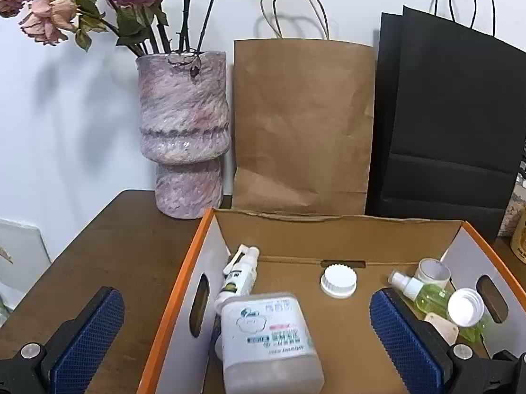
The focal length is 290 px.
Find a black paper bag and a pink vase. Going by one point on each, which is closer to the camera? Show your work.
Black paper bag: at (451, 88), depth ≈ 28.7 cm
Pink vase: at (183, 109), depth ≈ 33.7 cm
Compare the depths: 28.7 < 33.7
Closer: black paper bag
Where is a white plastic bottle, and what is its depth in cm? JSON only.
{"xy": [270, 363], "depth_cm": 16.4}
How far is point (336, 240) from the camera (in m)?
0.32
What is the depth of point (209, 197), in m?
0.42
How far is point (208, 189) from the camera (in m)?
0.42
